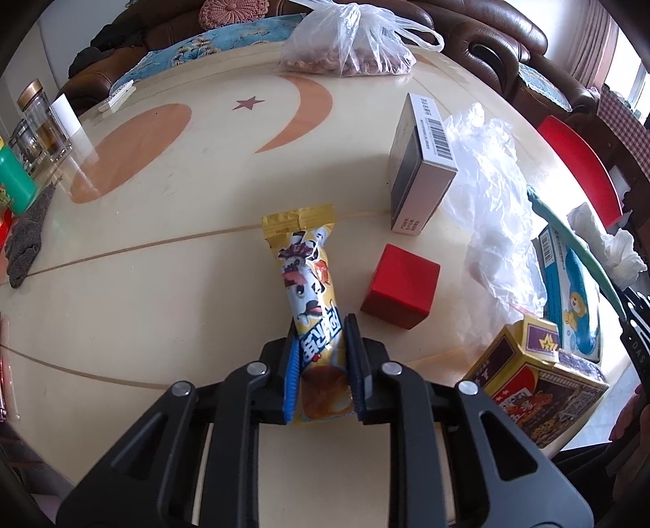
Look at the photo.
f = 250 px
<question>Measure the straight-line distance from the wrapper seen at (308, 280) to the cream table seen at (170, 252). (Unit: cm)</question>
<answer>Roughly 10.9 cm</answer>
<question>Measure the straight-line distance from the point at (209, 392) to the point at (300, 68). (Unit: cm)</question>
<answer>Roughly 37.9 cm</answer>
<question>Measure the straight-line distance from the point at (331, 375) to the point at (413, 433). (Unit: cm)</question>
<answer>Roughly 4.7 cm</answer>
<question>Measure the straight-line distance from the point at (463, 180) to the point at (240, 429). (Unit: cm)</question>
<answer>Roughly 14.2 cm</answer>
